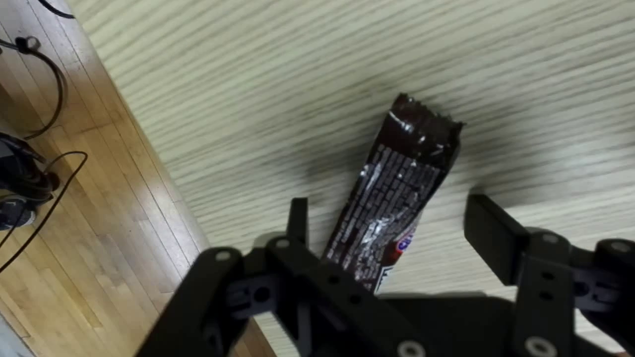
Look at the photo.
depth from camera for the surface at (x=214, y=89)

Approx. 16.1 cm.

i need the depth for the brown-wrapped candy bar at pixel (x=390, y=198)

Approx. 14.3 cm.

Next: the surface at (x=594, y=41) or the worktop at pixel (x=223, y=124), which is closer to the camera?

The surface at (x=594, y=41).

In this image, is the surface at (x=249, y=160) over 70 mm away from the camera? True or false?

True.

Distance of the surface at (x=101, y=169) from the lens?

Approx. 113.4 cm.

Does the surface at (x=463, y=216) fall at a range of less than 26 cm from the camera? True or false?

True.

